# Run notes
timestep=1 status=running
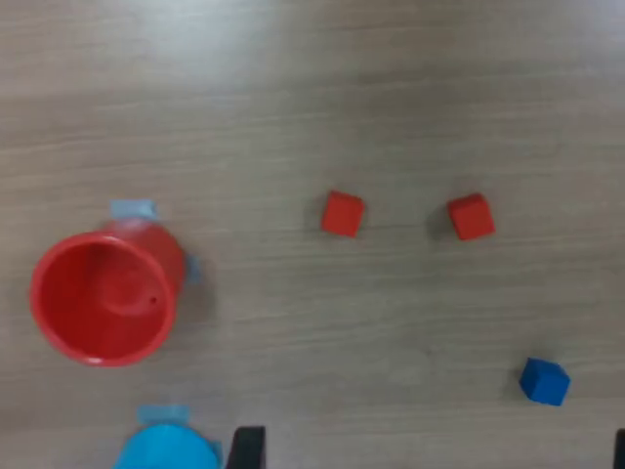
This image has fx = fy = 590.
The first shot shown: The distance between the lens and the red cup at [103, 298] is 0.466 m.
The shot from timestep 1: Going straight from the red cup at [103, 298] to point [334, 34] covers 0.264 m.
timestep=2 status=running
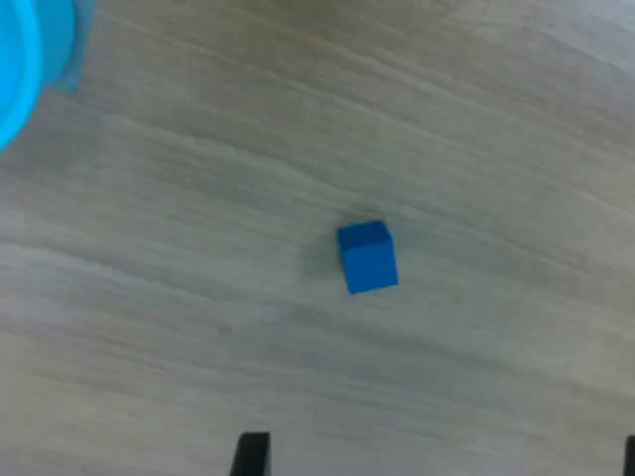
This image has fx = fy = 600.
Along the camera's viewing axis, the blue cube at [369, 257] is 0.294 m out.
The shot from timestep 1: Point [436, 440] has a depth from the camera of 0.510 m.
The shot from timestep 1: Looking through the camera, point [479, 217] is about 0.427 m away.
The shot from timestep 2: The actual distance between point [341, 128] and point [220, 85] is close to 0.060 m.
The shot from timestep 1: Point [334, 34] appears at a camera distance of 0.420 m.
